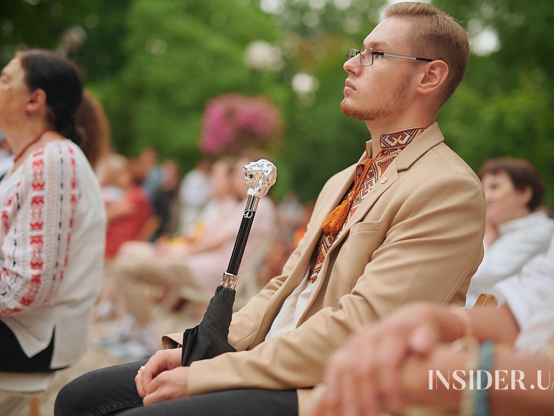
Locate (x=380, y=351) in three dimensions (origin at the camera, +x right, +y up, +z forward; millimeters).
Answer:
(215, -296, 1243)

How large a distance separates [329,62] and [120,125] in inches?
334

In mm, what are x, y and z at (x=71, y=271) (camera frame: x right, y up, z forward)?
(-997, -306, 2880)

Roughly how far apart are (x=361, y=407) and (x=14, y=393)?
2111 mm

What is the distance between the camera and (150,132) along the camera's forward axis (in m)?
21.6

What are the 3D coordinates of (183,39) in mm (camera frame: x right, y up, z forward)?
(-3446, 6190, 21998)

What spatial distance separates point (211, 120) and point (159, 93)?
12763 millimetres

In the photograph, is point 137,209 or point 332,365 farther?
point 137,209

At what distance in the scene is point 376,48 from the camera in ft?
7.03

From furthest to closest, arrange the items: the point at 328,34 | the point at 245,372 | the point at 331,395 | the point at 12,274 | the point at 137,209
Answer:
the point at 328,34 > the point at 137,209 > the point at 12,274 > the point at 245,372 > the point at 331,395

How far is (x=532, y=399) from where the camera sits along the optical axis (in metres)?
1.24

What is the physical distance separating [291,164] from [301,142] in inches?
30.4

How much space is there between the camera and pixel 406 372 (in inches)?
48.5

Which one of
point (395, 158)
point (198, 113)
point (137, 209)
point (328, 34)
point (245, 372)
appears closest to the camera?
point (245, 372)

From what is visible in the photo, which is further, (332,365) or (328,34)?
(328,34)

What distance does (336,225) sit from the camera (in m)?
2.14

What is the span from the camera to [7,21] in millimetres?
10384

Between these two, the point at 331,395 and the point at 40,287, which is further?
the point at 40,287

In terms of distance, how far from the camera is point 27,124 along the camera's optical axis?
2.96 metres

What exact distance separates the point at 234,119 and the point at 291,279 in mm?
7484

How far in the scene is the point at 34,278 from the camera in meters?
2.62

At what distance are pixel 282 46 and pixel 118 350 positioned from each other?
2638cm

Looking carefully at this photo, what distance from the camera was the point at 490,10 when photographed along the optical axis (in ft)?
27.3
